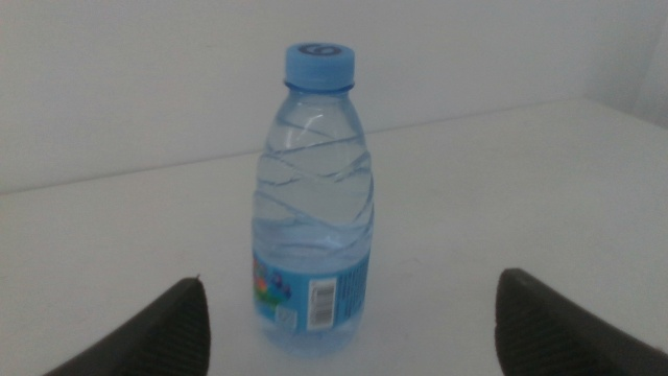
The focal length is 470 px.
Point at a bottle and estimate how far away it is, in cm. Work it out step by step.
Pixel: (314, 271)
Edges: (303, 355), (325, 43)
Size in the image = √((325 − 303)² + (355 − 43)²) = 313 px
True size ≈ 16.7 cm
Distance from the camera = focal length × true size ÷ size in the image = 470 × 16.7 ÷ 313 = 25.1 cm
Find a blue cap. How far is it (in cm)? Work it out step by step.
Pixel: (318, 62)
Edges: (287, 65), (353, 68)
Size in the image = √((353 − 287)² + (68 − 65)²) = 66 px
True size ≈ 3.0 cm
Distance from the camera = focal length × true size ÷ size in the image = 470 × 3.0 ÷ 66 = 21.4 cm
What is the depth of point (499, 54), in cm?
57.9
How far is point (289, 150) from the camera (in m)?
0.22
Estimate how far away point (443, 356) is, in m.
0.27
